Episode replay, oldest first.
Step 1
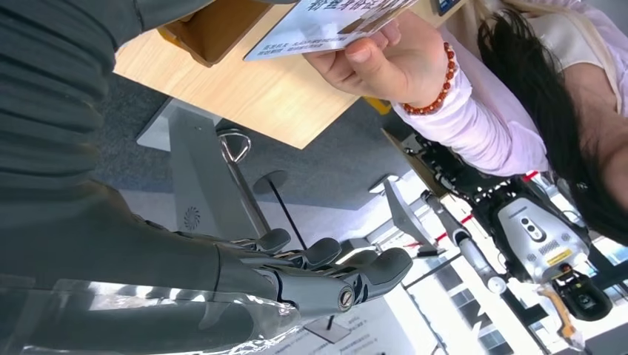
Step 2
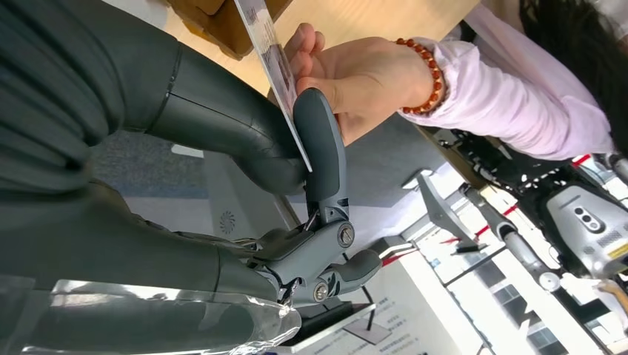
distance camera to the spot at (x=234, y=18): 26 cm
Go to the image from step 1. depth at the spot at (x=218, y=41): 27 cm
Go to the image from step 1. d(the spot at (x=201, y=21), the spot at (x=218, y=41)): 2 cm
